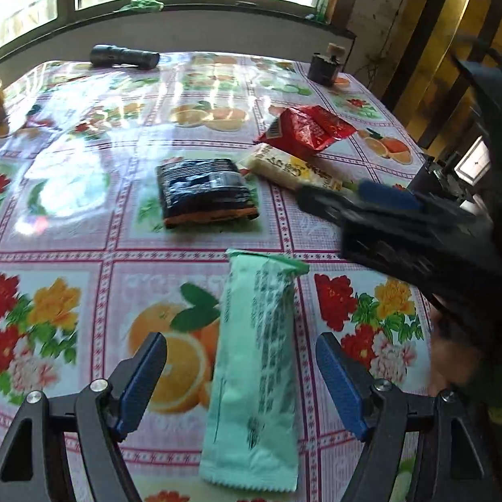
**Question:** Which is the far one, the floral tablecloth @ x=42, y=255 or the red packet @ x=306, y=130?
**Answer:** the red packet

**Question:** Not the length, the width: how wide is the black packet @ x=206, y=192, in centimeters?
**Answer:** 6.3cm

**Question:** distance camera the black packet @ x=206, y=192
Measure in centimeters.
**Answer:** 16.0cm

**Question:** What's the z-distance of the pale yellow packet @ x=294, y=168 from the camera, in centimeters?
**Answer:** 18.8cm

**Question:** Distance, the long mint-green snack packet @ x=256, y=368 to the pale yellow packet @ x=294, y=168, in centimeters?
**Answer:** 15.5cm

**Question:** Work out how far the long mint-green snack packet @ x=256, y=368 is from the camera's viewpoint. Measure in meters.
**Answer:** 0.110m

